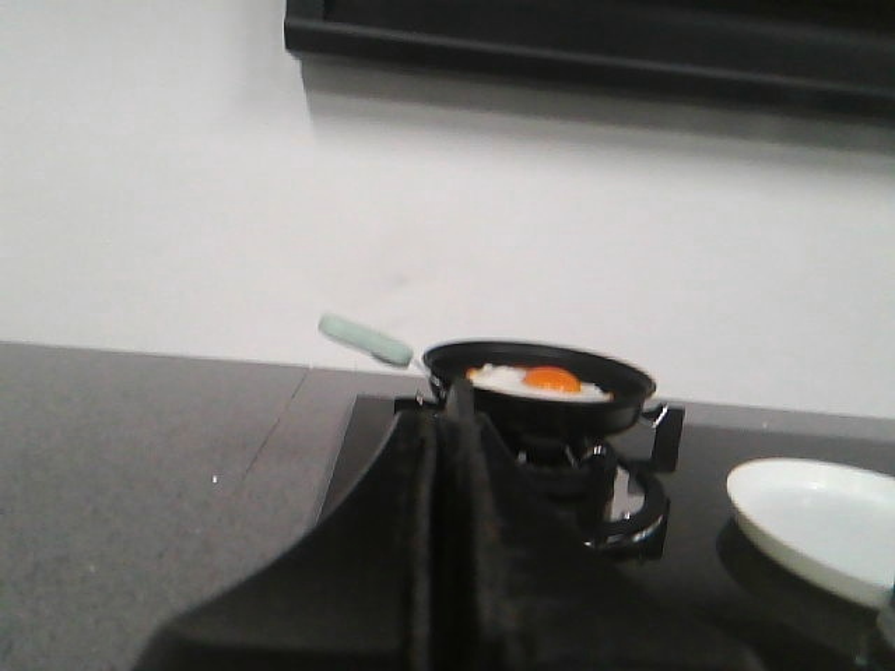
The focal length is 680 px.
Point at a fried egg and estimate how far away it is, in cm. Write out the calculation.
Location: (548, 383)
Edges: (467, 378), (597, 386)
Span in the image = √((597 - 467)² + (386 - 378)²) = 130 px
Real span ≈ 10.1 cm
Distance from the camera = focal length · real span / span in the image = 680 · 10.1 / 130 = 52.8 cm
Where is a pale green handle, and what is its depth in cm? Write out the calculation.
Location: (353, 334)
Edges: (320, 320), (410, 359)
Span in the image = √((410 - 320)² + (359 - 320)²) = 98 px
Real span ≈ 6.2 cm
Distance from the camera = focal length · real span / span in the image = 680 · 6.2 / 98 = 43.0 cm
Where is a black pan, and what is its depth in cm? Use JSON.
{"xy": [513, 413], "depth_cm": 41.9}
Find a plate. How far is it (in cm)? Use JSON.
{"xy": [818, 516], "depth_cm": 48.1}
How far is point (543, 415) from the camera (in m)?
0.417
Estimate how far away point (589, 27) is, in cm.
65.4
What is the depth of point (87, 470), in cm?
47.0
